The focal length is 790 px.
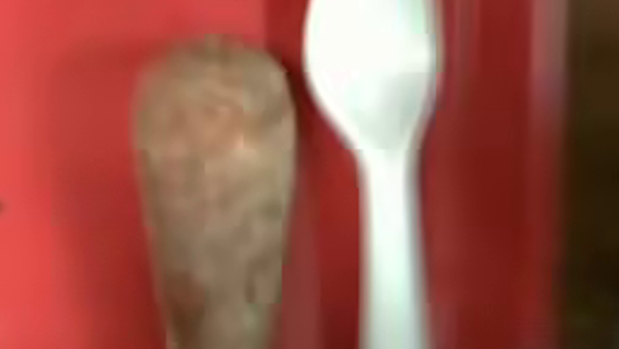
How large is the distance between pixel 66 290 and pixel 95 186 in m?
0.025

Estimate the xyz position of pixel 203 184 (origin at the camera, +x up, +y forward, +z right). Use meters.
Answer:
(-0.002, 0.156, -0.022)

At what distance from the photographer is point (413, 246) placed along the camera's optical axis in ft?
0.649

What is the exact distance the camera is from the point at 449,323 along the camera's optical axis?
211 millimetres

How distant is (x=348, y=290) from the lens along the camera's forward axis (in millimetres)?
198

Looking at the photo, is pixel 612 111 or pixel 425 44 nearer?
pixel 425 44

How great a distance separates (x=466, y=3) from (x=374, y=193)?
0.053 metres

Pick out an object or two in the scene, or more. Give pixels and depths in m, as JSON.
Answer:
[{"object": "spoon", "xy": [386, 169], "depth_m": 0.190}, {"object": "stick", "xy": [217, 244], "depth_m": 0.161}]

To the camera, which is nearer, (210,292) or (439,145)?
(210,292)

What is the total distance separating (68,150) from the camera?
17.0 cm

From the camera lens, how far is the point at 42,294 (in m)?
0.173

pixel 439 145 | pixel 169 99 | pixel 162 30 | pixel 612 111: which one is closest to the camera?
pixel 169 99

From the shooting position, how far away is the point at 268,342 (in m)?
0.177

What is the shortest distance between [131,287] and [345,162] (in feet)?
0.194

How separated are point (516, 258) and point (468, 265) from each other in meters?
0.012

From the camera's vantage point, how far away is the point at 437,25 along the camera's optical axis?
19.6 cm

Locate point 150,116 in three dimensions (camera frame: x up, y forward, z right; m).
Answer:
(0.011, 0.149, -0.031)

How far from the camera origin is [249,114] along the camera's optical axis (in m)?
0.158
